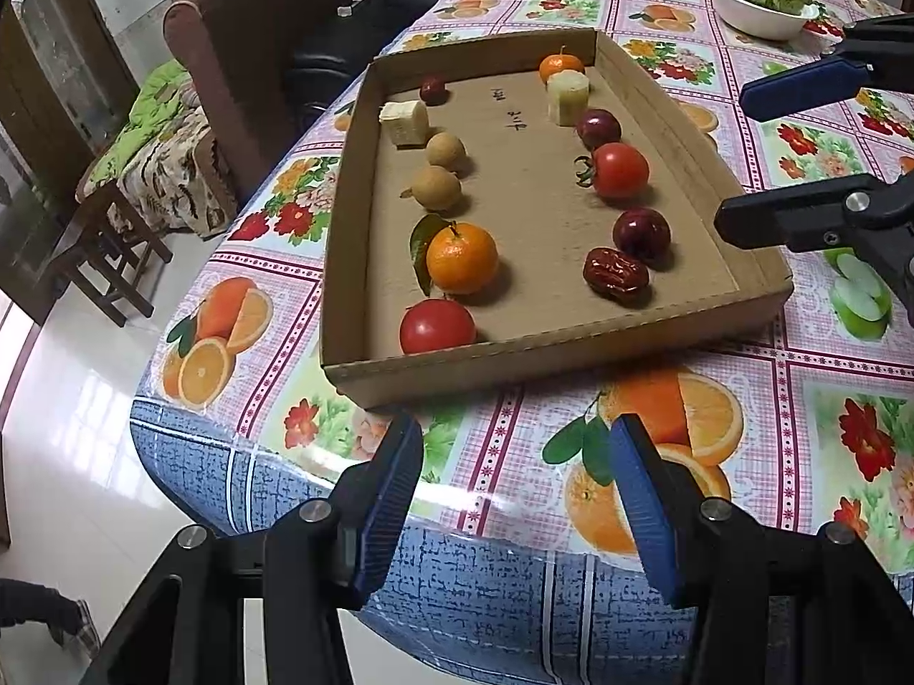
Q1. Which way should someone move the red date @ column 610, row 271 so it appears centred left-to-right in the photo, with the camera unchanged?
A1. Left

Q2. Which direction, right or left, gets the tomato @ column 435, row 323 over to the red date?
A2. Right

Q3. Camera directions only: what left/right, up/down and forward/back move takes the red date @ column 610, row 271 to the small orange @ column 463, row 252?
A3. Left by 67 mm / up by 8 mm / back by 1 mm

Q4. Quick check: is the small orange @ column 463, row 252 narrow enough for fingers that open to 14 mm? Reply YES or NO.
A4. NO

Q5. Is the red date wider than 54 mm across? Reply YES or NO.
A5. NO

